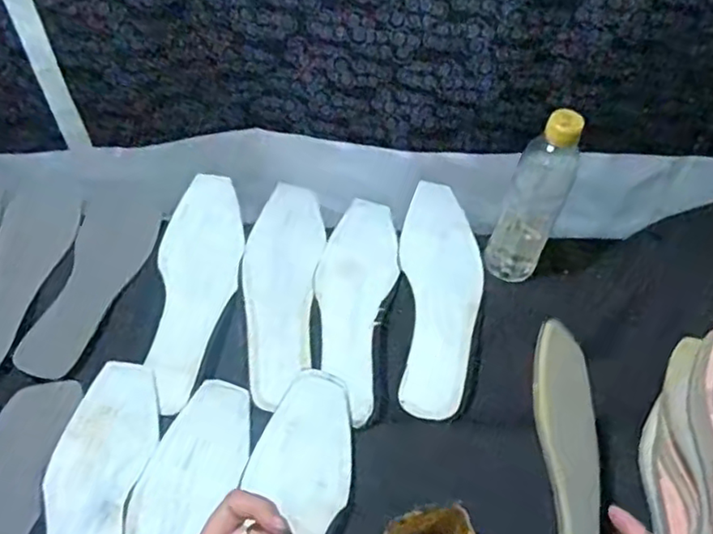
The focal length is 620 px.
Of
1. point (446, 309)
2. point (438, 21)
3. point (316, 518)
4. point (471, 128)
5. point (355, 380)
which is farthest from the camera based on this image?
point (471, 128)

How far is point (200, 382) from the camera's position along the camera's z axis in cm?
57.9

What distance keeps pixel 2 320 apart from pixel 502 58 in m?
0.603

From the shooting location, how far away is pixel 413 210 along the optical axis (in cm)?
71.0

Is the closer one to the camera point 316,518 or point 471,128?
point 316,518

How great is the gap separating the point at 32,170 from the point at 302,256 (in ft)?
1.140

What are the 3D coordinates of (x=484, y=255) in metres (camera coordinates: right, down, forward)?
(0.139, -0.010, 0.678)

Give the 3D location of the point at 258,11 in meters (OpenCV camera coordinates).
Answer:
(-0.108, -0.280, 0.730)

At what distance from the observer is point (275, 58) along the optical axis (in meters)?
0.770

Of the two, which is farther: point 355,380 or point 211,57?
point 211,57

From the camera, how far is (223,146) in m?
0.819

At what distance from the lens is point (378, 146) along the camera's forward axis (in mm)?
839

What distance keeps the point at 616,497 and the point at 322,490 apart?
0.842 feet

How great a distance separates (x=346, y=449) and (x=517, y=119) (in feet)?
1.545

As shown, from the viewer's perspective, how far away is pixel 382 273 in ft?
2.162

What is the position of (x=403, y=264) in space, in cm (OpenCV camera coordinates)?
(5.1, 0.0, 66.6)

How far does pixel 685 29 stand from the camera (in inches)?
28.12

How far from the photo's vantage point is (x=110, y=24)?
727mm

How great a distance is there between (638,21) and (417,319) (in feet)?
1.334

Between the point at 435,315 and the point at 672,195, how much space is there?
0.474 meters

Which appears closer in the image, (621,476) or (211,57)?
(621,476)

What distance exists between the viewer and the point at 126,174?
759mm

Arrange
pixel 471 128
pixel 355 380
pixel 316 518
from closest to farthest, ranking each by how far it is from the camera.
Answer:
pixel 316 518 → pixel 355 380 → pixel 471 128
